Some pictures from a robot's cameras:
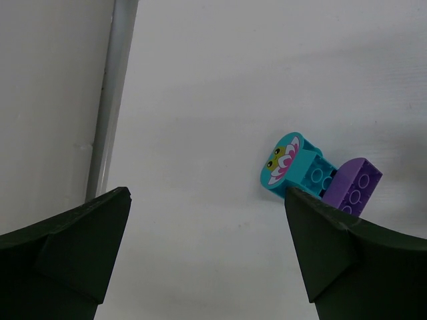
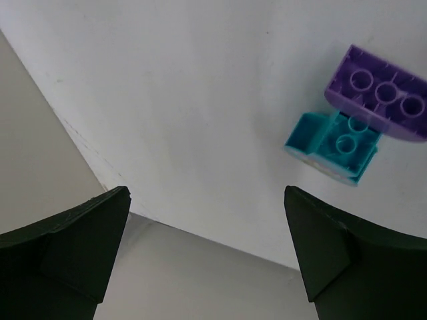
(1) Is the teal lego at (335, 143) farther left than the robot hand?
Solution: No.
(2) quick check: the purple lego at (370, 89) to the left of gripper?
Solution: No.
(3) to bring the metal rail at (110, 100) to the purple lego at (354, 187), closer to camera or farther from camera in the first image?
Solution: closer
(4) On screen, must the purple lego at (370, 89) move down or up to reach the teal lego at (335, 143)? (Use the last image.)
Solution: down
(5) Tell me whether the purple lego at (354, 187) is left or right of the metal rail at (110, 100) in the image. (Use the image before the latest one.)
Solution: right
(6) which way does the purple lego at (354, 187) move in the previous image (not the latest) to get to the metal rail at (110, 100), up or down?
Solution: up
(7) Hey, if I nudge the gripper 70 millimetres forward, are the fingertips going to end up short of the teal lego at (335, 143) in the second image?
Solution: No.
